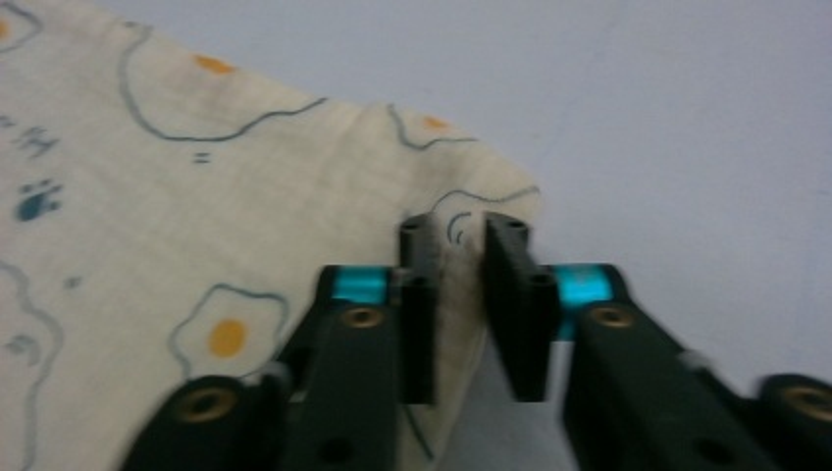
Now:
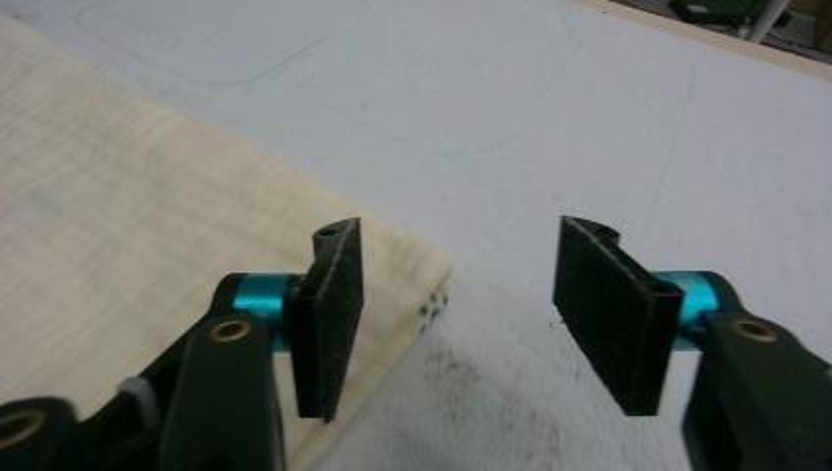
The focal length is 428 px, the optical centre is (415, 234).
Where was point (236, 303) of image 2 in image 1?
on the gripper
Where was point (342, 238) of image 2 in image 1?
on the gripper
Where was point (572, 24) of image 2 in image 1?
out of view
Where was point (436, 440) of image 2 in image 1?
out of view
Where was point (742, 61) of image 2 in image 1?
out of view
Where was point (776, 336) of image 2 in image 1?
on the gripper
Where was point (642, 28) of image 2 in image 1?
out of view
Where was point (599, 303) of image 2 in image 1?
on the gripper
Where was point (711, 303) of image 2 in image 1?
on the gripper
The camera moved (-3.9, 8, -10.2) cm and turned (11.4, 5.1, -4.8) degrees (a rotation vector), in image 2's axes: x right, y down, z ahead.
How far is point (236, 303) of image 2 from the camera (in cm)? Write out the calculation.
Same point in image 1: it moves with the camera, so can't triangulate
Depth ~ 7.4 cm
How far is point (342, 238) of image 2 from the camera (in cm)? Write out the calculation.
Same point in image 1: it moves with the camera, so can't triangulate
Depth ~ 8.7 cm
